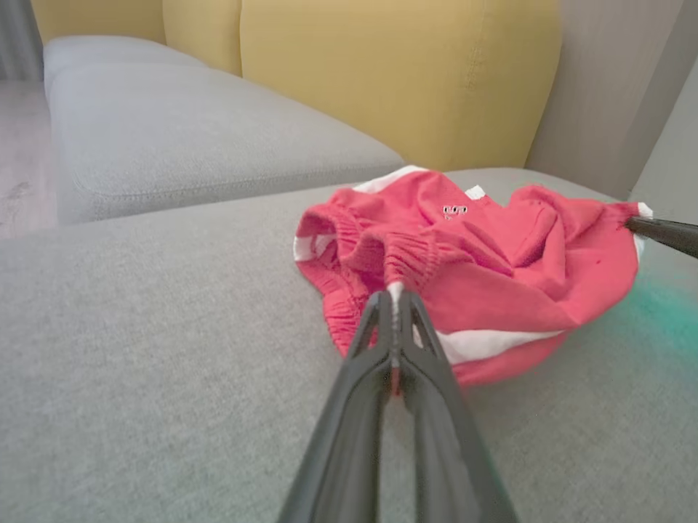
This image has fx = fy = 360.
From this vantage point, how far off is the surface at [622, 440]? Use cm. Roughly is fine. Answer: 17 centimeters
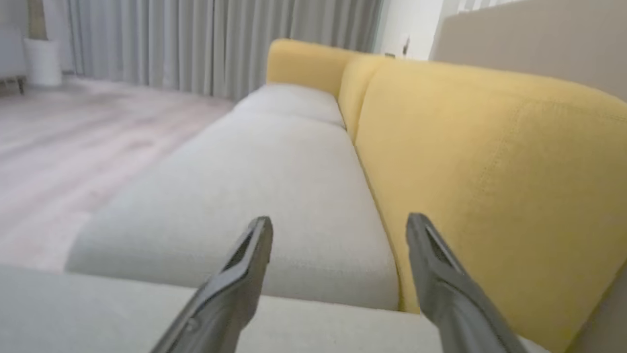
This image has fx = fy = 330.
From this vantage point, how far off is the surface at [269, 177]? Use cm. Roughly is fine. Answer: 77 centimeters
